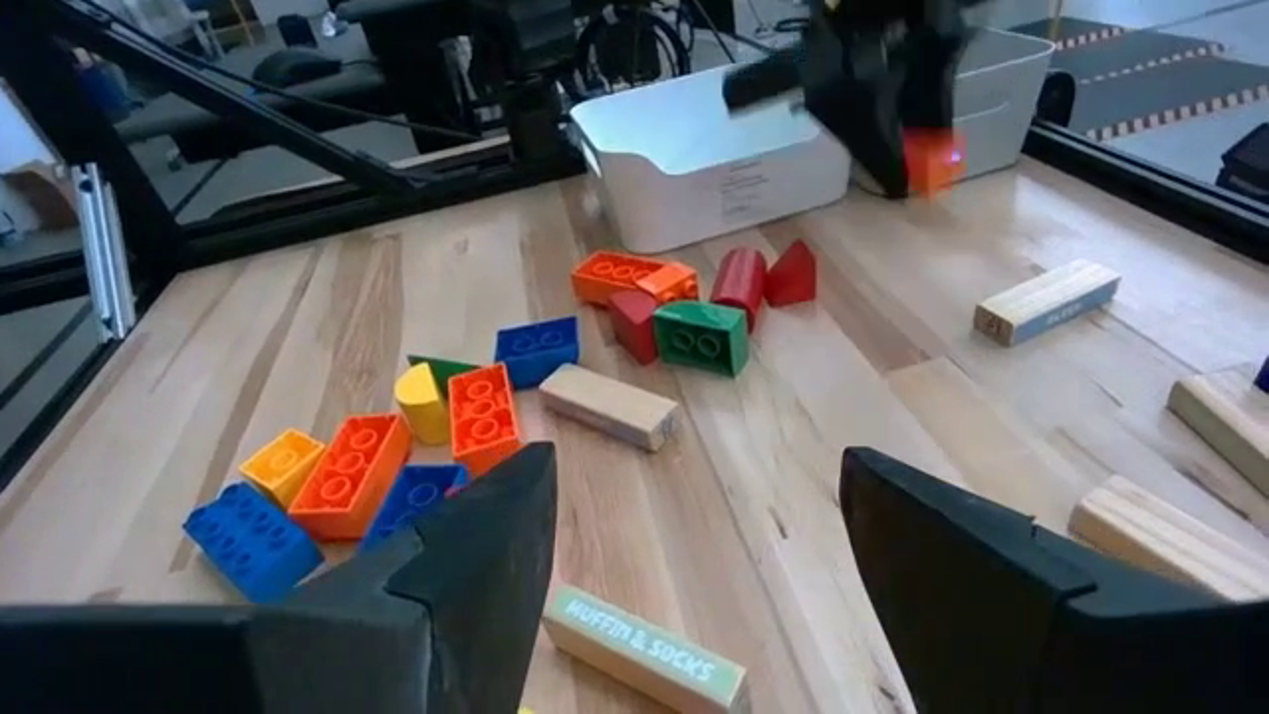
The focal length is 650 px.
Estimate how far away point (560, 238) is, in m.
0.518
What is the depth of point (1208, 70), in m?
2.768
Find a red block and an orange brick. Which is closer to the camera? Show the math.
Red block: pixel (742, 274), depth ≈ 37.9 cm
Orange brick: pixel (482, 423), depth ≈ 31.7 cm
Comparison: 31.7 < 37.9
Closer: orange brick
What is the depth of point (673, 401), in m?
0.318
